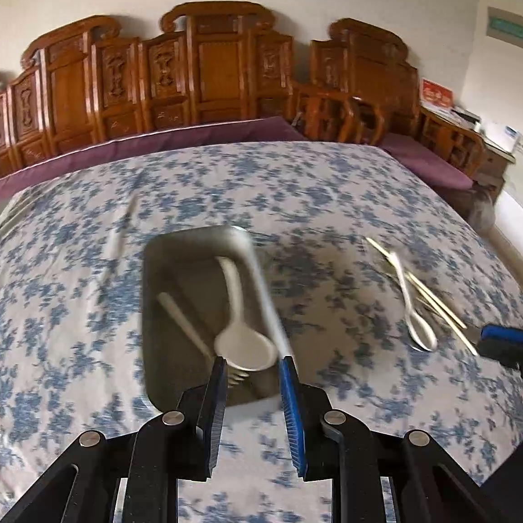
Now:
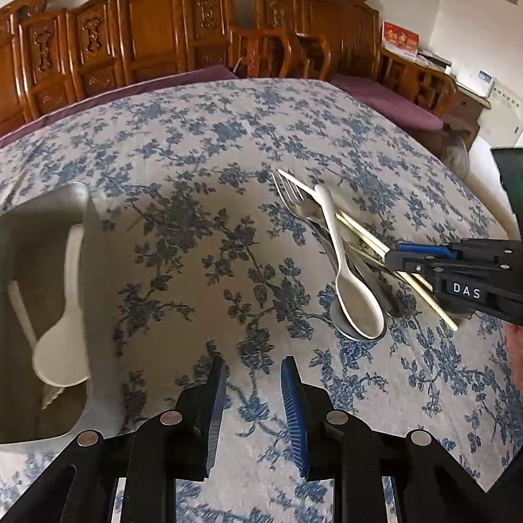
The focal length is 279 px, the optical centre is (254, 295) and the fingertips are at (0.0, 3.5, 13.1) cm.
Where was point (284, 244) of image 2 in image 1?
[373, 291]
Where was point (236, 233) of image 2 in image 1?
[342, 280]
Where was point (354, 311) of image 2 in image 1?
[418, 336]
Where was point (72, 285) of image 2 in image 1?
[237, 303]
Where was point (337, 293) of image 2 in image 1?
[407, 324]
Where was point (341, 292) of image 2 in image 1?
[410, 324]
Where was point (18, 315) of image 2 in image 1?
[176, 320]
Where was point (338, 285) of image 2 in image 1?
[408, 320]
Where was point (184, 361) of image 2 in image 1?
[322, 360]
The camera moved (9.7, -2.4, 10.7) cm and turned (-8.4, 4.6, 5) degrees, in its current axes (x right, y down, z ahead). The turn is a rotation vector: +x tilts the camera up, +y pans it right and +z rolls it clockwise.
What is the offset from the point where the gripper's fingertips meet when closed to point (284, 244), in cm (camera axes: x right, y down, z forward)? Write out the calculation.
Same point in image 1: (373, 291)
Lens distortion: too large to triangulate
Depth: about 23.7 cm
Right of the camera = (x - centre x) * depth / focal length = (284 - 254) * 23.7 / 279 = 2.5 cm
Down from the camera = (y - centre y) * depth / focal length = (244 - 295) * 23.7 / 279 = -4.3 cm
From the fingertips = (right, down, depth) - fingertips = (2.5, -4.3, 23.7) - (0.0, 3.5, 13.1) = (2.5, -7.8, 10.6) cm
Between the fingers? no
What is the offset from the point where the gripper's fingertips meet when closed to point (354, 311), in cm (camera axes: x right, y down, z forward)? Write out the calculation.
Same point in image 1: (418, 336)
Lens distortion: too large to triangulate
Depth: about 19.4 cm
Right of the camera: about 7.3 cm
Down from the camera: about 1.1 cm
From the fingertips = (right, down, depth) - fingertips = (7.3, 1.1, 19.4) - (0.0, 3.5, 13.1) = (7.3, -2.4, 6.3) cm
Between the fingers? no
